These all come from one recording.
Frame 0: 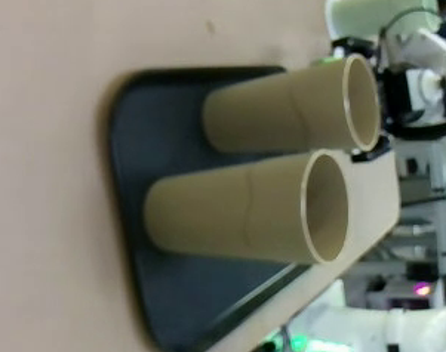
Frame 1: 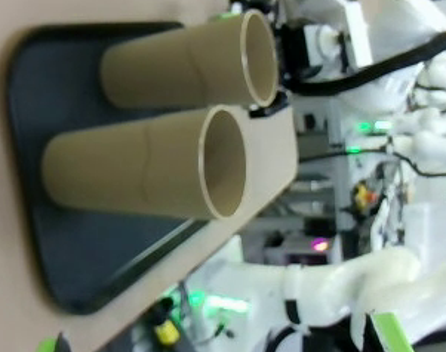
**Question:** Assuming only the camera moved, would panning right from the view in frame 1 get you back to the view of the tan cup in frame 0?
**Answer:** No

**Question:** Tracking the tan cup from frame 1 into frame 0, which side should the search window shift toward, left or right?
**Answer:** Right

